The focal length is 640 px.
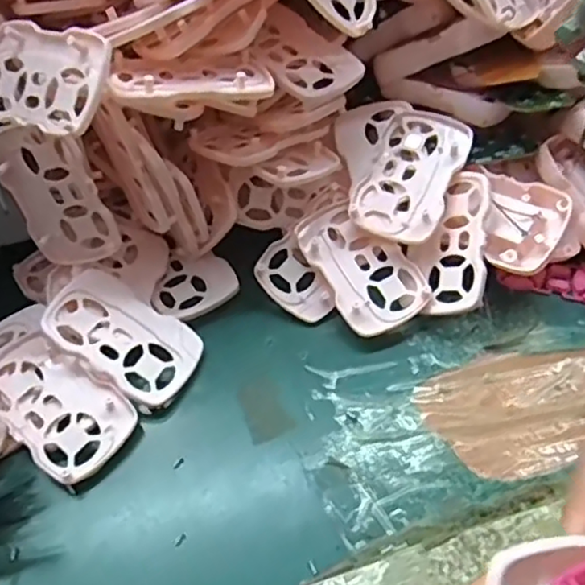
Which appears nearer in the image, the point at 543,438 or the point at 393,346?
the point at 543,438

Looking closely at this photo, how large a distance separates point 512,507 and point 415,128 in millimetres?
231

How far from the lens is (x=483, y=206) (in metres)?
0.381

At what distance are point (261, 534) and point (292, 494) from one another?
0.025 meters

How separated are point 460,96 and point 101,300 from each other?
0.849 ft

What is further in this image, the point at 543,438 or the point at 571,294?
the point at 571,294

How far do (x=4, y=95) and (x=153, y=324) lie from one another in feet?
0.496

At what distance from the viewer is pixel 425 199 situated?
1.274 ft

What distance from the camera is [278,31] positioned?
392 mm

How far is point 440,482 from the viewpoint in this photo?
0.332 m

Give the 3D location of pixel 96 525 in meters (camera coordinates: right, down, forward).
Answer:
(-0.100, 0.119, 0.326)

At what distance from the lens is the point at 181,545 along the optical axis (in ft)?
1.035

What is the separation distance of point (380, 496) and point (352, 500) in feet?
0.048

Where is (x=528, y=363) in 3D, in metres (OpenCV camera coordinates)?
(0.137, 0.041, 0.376)

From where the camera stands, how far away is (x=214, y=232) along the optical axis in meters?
0.402

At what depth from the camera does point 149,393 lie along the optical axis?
35.6cm

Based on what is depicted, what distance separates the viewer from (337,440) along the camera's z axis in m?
0.347

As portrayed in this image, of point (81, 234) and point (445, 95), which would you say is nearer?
point (81, 234)

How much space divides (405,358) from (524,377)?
0.068 meters

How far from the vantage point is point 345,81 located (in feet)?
1.242

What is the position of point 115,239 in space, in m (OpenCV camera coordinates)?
(-0.104, -0.031, 0.370)
